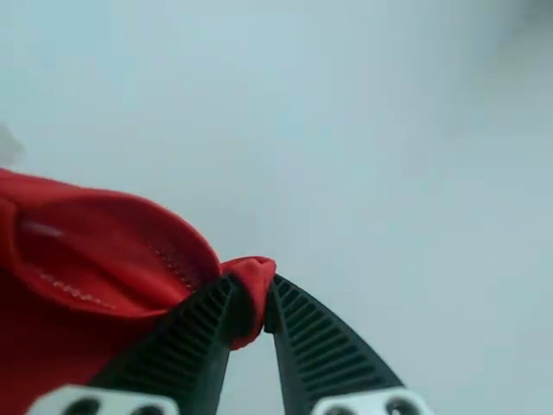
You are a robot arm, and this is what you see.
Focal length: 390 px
How far into the scene is pixel (378, 278), counting from the camera?
It's roughly 0.466 meters from the lens.

0.9 meters — is pixel (438, 252) closer than that to the camera?
Yes.

Distance between pixel (392, 243) and pixel (378, 278) please
Somewhere around 0.046 meters.

I want to know how far pixel (392, 243) is from the camera.
That's 0.466 meters.

